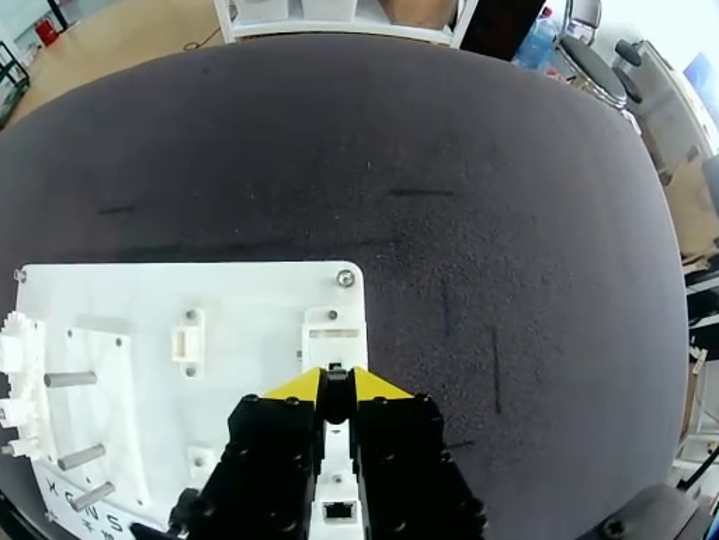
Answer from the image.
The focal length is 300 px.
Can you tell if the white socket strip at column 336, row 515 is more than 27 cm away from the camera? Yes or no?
no
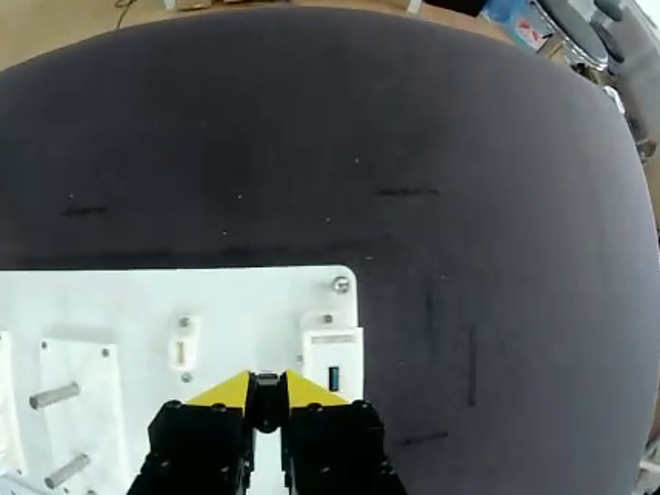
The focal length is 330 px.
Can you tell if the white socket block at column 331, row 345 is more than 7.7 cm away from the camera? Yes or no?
yes
